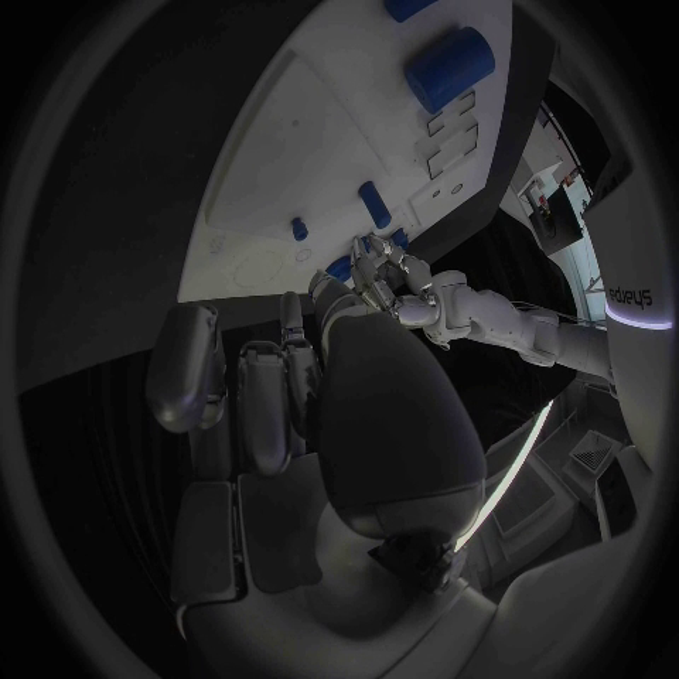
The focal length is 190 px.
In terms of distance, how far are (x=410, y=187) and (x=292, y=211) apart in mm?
165

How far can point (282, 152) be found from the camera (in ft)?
0.316

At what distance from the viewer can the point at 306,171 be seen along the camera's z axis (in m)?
0.119

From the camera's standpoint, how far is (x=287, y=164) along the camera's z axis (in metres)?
0.106

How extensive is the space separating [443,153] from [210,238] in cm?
23.5

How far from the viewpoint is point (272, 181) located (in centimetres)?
11.2

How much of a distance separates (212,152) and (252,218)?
5.1 centimetres

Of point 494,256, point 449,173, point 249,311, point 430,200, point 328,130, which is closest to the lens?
point 328,130

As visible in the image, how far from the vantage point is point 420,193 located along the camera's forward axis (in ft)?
0.725

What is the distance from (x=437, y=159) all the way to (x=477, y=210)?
0.386m

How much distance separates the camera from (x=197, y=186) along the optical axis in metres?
0.099

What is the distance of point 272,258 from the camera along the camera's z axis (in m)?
0.212

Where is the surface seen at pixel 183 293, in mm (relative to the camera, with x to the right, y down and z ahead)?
(-168, -40, 169)

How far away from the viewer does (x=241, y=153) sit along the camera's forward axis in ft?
0.272

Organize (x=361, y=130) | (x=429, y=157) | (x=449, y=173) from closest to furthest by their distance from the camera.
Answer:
(x=361, y=130)
(x=429, y=157)
(x=449, y=173)

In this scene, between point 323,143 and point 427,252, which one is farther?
point 427,252

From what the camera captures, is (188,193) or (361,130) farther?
(361,130)

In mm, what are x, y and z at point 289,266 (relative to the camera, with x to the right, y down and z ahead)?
(-63, -79, 250)

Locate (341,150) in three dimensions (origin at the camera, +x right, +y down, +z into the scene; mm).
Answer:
(5, -112, 115)

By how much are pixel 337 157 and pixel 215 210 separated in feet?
0.306

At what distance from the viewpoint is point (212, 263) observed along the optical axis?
0.162m

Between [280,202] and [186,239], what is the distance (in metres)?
0.088
